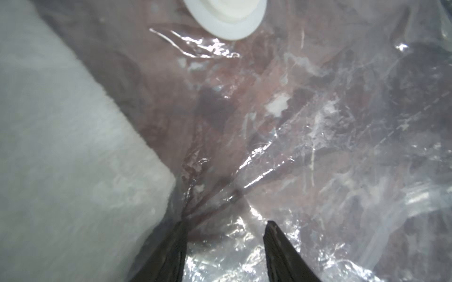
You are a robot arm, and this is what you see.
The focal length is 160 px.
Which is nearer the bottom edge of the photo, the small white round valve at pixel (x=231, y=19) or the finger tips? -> the finger tips
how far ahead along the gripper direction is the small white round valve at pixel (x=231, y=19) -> approx. 2.1 in
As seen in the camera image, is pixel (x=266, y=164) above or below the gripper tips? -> above
